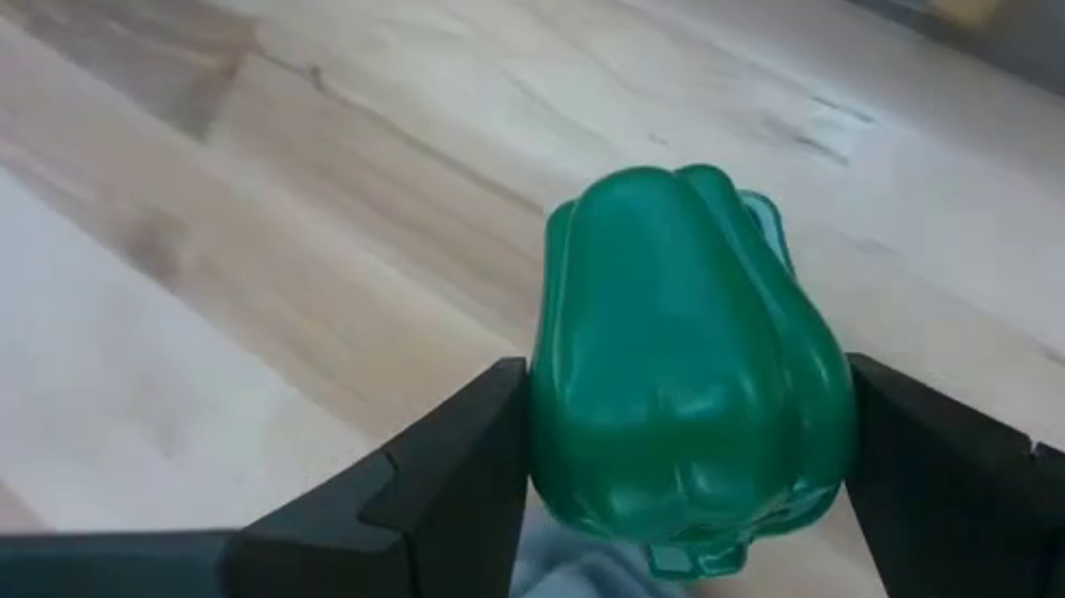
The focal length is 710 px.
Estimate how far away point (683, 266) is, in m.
0.091
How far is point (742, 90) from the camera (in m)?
0.164
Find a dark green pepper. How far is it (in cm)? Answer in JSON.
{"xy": [692, 390], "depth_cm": 8.2}
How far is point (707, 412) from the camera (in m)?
0.081
